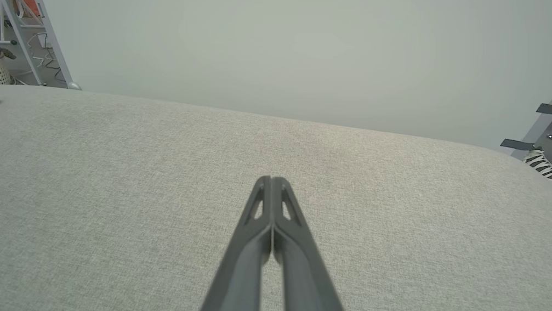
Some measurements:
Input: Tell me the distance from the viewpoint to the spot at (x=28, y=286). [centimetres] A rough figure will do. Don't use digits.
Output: Twenty centimetres.
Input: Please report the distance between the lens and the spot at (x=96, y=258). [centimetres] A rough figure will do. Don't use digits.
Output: Twenty-two centimetres.
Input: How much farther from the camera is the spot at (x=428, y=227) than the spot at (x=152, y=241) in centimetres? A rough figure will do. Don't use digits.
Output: Five centimetres.
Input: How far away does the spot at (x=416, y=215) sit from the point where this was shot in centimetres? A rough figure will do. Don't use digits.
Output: Thirty centimetres.
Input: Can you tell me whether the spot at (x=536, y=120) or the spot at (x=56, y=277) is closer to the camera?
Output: The spot at (x=56, y=277).
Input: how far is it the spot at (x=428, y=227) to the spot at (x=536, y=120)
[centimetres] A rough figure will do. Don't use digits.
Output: Fifty-one centimetres.
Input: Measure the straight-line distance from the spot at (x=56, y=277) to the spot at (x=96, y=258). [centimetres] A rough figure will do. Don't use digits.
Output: Three centimetres.
